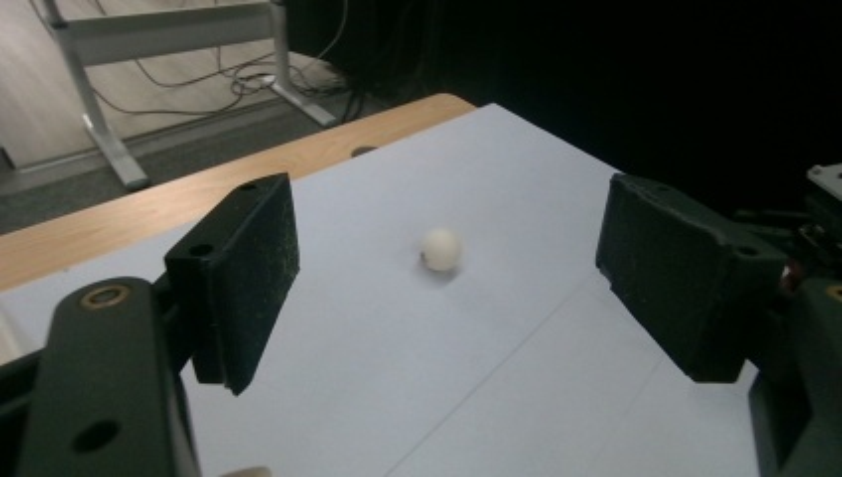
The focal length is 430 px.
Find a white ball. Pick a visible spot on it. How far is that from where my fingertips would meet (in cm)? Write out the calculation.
Where the fingertips would meet: at (439, 219), depth ~ 10.8 cm
White ball: at (439, 243), depth ~ 39.3 cm
Ahead = object depth - fingertip depth = 39.3 - 10.8 = 28.5 cm
Right of the fingertips ~ 1.3 cm
Down from the fingertips ~ 0.9 cm
Total distance = sqrt(ahead**2 + right**2 + down**2) = sqrt(28.5**2 + 1.3**2 + 0.9**2) = 28.5 cm
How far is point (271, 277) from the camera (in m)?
0.094
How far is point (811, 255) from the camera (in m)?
0.350
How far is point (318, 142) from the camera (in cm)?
59.6
